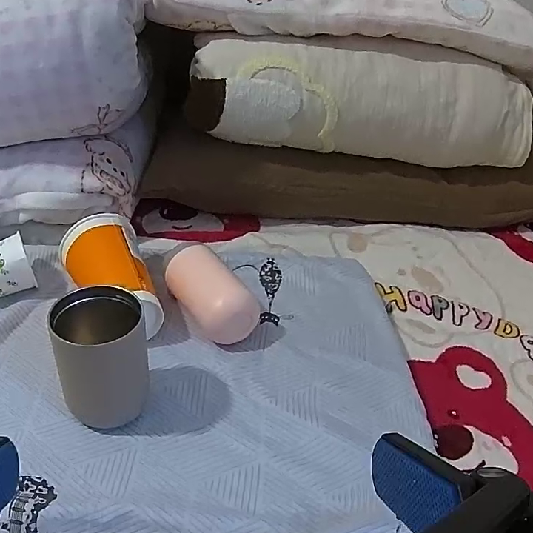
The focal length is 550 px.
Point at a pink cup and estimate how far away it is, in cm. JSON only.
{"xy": [211, 298], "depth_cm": 52.2}
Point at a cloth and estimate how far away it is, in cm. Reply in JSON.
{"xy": [274, 431], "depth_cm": 45.6}
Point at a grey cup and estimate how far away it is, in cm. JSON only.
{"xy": [100, 361], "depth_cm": 40.4}
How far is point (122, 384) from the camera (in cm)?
42.5
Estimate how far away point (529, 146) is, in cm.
63.6
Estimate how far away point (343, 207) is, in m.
0.729
